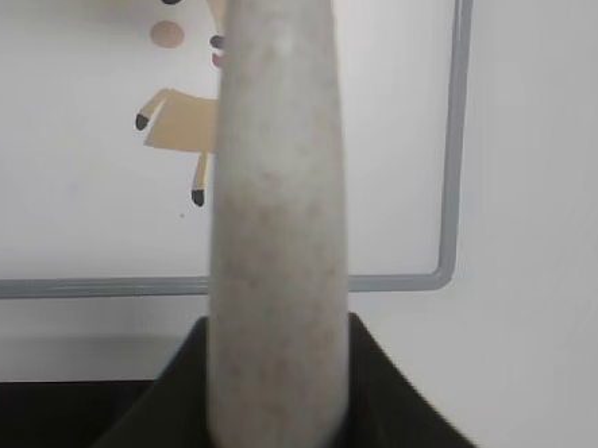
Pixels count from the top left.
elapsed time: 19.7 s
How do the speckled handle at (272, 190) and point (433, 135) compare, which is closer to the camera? speckled handle at (272, 190)
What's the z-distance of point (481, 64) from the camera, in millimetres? 295
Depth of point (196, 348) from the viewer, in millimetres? 102
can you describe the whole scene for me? a long, mottled pale bar fills the middle of the view from top to bottom, with dark blurry shapes on either side of its lower end. behind it is a white panel edged by a grey strip with a rounded corner, and part of a tan printed figure shows at the upper left. there's plain white to the right and a black area at the bottom left.
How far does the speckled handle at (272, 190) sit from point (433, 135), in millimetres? 229
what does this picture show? a blurry, speckled greyish-beige bar runs up the middle of the view, in front of a white surface with a grey border and part of a tan cartoon-like print.
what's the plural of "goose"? geese
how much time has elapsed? 19.7 seconds have elapsed.
